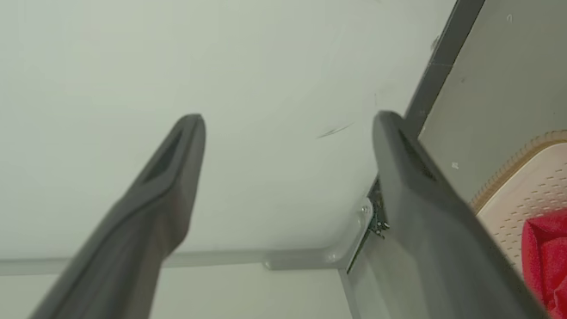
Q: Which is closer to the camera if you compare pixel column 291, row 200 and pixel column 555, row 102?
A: Pixel column 555, row 102.
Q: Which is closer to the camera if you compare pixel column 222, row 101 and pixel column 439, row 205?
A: Pixel column 439, row 205.
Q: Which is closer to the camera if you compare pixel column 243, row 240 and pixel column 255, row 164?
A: Pixel column 255, row 164.
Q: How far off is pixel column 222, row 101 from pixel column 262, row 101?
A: 0.068 m.
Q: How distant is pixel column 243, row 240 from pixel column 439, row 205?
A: 0.892 m.
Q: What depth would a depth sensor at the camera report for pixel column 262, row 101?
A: 0.707 m.
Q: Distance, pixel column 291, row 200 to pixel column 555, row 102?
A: 0.528 m.
